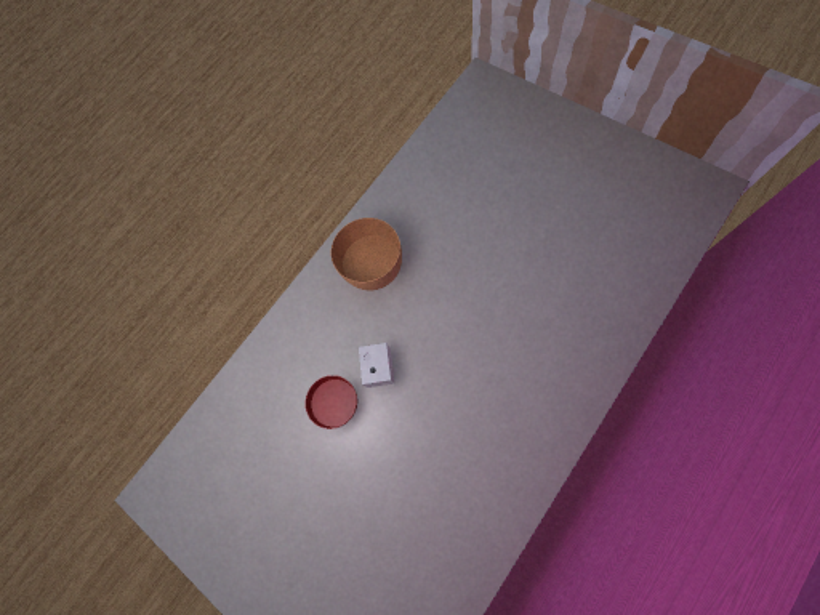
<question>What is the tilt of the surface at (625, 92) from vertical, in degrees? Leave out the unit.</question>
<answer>0</answer>
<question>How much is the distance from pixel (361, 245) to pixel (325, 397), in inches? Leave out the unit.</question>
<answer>15</answer>
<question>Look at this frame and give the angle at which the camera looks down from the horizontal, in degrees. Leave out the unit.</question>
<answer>71</answer>
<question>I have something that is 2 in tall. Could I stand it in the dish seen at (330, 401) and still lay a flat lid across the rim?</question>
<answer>No.</answer>
